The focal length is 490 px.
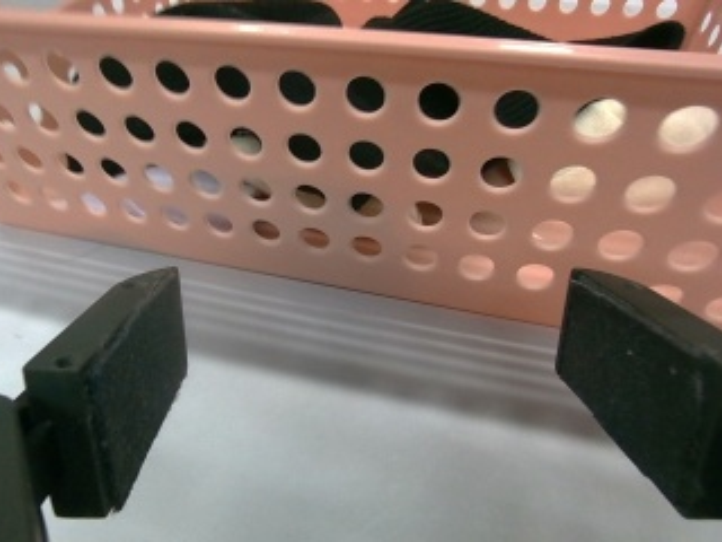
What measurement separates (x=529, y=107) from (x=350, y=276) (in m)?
0.070

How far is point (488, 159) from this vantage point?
0.106m

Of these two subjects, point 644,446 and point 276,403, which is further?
point 276,403

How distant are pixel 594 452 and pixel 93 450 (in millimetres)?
110

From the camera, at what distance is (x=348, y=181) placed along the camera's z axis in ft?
0.393

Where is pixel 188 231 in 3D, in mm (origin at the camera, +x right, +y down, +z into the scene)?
(-54, -12, 150)

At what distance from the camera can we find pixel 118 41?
0.103 m

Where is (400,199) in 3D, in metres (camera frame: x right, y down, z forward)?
(0.009, -0.017, 0.120)

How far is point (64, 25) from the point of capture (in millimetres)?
103

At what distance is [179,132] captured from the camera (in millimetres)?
122

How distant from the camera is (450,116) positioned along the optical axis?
104 millimetres

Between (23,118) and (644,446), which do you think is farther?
(23,118)

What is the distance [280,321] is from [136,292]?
6.8cm

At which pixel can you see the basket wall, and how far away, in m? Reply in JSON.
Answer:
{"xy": [398, 170], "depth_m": 0.114}

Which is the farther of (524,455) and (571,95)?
(524,455)

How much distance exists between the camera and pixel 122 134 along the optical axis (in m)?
0.125

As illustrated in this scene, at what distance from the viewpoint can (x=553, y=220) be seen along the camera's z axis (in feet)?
0.375

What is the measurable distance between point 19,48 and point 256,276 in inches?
3.41
